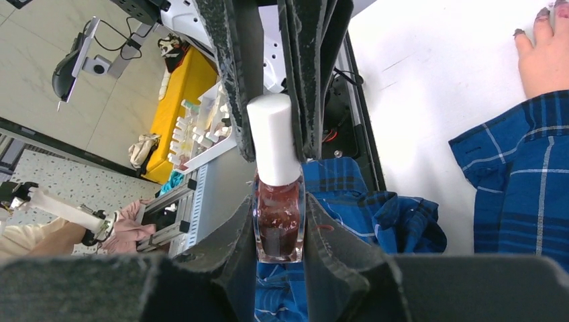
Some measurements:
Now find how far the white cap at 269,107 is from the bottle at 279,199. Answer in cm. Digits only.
3.5
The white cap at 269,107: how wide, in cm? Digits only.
1.3
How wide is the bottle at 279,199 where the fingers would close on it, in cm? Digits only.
1.9
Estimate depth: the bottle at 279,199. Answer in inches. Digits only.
4.3
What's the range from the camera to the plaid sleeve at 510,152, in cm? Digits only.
32.1
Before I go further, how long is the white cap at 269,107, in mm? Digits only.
33
